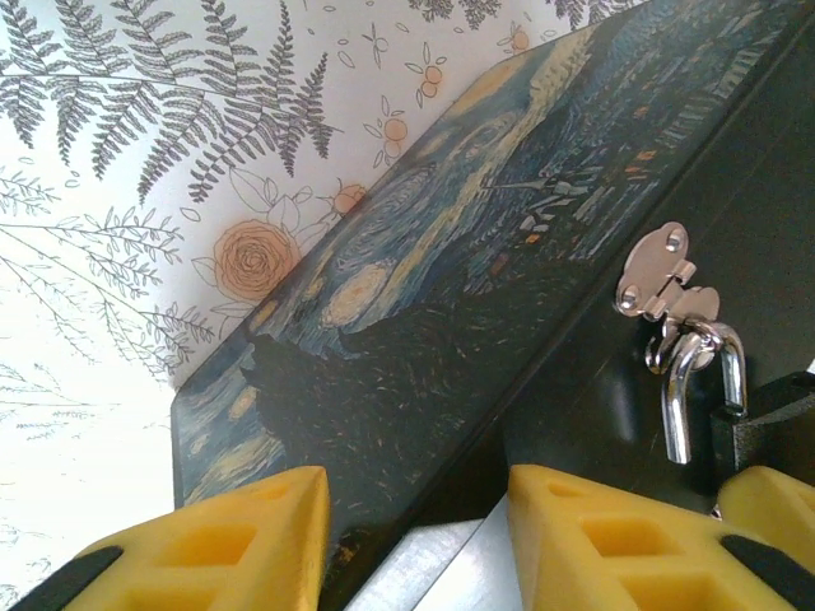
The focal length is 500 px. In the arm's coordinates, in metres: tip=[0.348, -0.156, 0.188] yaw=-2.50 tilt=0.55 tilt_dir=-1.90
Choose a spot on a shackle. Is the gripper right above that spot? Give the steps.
Shackle: pixel (694, 382)
Spot straight below the gripper: (421, 487)
Gap right in the picture ~ 0.069 m
Gap up in the picture ~ 0.012 m
Picture right, in the arm's axes = (cos(yaw), sin(yaw)) = (cos(-2.50), sin(-2.50)) = (-0.801, -0.598)
Picture up, in the arm's axes = (-sin(yaw), cos(yaw)) = (0.598, -0.801)
Move = gap right * picture right + gap up * picture up = 0.069 * (-0.801, -0.598) + 0.012 * (0.598, -0.801) = (-0.048, -0.051) m
Goal = tip + move = (0.348, -0.156) + (-0.048, -0.051) = (0.300, -0.207) m
Distance to move = sqrt((-0.048)**2 + (-0.051)**2) = 0.070 m
Lined up (within 0.02 m)? 0.070 >= 0.02, so no
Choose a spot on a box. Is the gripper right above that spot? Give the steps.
Box: pixel (420, 331)
Spot straight below the gripper: (421, 487)
Gap right in the picture ~ 0.017 m
Gap up in the picture ~ 0.024 m
Picture right, in the arm's axes = (cos(yaw), sin(yaw)) = (cos(-2.50), sin(-2.50)) = (-0.801, -0.598)
Picture up, in the arm's axes = (-sin(yaw), cos(yaw)) = (0.598, -0.801)
Move = gap right * picture right + gap up * picture up = 0.017 * (-0.801, -0.598) + 0.024 * (0.598, -0.801) = (0.001, -0.029) m
Goal = tip + move = (0.348, -0.156) + (0.001, -0.029) = (0.349, -0.185) m
Distance to move = sqrt(0.001**2 + (-0.029)**2) = 0.029 m
Lined up (within 0.02 m)? 0.029 >= 0.02, so no
